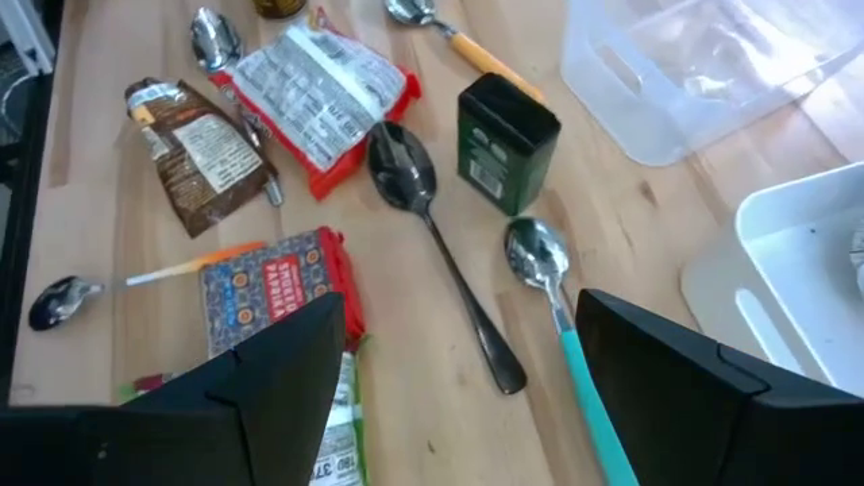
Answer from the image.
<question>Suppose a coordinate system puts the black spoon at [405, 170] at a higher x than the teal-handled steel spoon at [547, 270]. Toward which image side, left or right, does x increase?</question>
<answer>left</answer>
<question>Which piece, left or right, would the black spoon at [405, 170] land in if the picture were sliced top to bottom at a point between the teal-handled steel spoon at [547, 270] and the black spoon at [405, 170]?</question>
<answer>left</answer>
